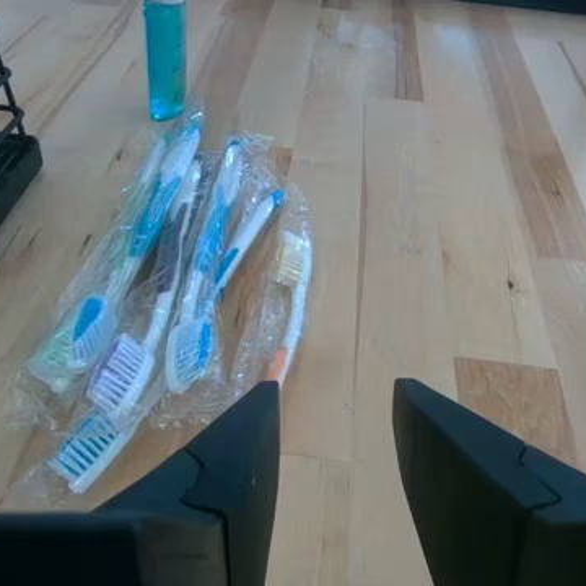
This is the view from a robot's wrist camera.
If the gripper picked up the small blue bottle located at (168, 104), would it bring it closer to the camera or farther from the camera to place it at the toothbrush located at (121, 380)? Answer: closer
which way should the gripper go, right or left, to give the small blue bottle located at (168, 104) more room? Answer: right
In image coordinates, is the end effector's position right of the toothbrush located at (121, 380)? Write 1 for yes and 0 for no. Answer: 1
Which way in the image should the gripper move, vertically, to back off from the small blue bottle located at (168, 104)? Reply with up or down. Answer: down
